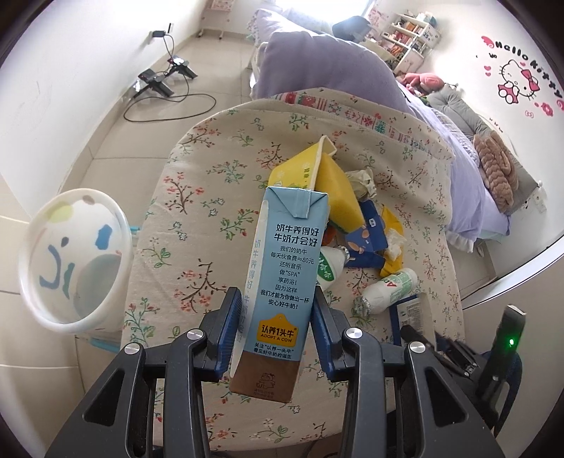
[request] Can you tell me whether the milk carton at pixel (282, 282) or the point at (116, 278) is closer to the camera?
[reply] milk carton at pixel (282, 282)
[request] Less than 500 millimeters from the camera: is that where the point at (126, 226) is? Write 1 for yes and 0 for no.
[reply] 1
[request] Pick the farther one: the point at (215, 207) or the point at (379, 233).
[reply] point at (379, 233)
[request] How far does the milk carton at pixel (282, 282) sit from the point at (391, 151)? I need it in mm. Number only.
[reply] 335
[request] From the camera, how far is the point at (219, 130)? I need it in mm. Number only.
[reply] 309
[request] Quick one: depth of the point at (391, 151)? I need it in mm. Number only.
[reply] 314
